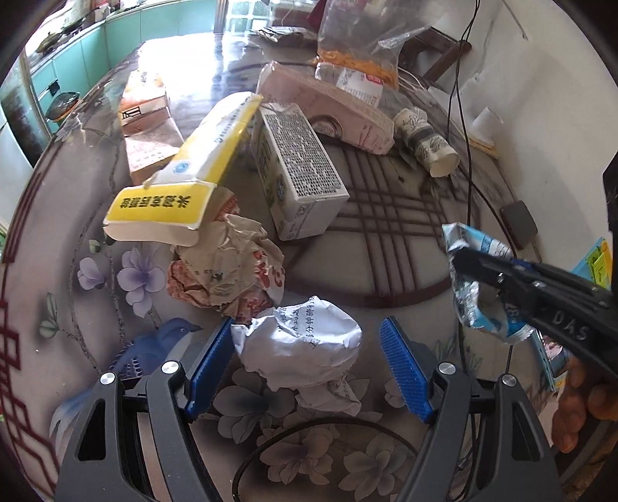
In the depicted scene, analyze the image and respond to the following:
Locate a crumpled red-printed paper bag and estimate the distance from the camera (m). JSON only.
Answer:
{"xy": [224, 270], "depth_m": 0.113}

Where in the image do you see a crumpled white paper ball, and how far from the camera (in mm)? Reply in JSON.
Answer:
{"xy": [297, 340], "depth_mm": 100}

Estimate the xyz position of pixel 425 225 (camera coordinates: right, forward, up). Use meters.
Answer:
(0.125, 0.232, 0.037)

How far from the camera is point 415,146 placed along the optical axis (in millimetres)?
252

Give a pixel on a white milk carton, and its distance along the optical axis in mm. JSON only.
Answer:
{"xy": [297, 170], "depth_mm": 143}

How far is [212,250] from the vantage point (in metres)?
0.110

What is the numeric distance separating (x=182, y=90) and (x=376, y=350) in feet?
1.246

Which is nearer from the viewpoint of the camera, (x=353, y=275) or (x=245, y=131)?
(x=245, y=131)

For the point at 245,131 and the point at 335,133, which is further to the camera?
the point at 335,133

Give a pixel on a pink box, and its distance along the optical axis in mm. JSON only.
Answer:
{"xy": [328, 108], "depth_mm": 201}

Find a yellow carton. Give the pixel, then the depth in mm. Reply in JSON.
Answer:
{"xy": [208, 154], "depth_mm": 123}

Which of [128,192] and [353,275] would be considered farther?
[353,275]

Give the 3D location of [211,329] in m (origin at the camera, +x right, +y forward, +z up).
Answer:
(-0.065, 0.144, -0.046)

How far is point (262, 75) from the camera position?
17.3 cm

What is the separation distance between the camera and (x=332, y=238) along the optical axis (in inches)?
7.62

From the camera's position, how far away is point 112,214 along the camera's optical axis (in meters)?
0.103

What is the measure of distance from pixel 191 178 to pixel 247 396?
137 mm

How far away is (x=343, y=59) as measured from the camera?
30.9 cm

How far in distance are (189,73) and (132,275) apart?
1.057ft

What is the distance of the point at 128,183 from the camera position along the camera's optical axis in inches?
6.40

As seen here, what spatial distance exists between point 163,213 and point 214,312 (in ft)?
0.247

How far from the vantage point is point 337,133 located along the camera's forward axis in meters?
0.225
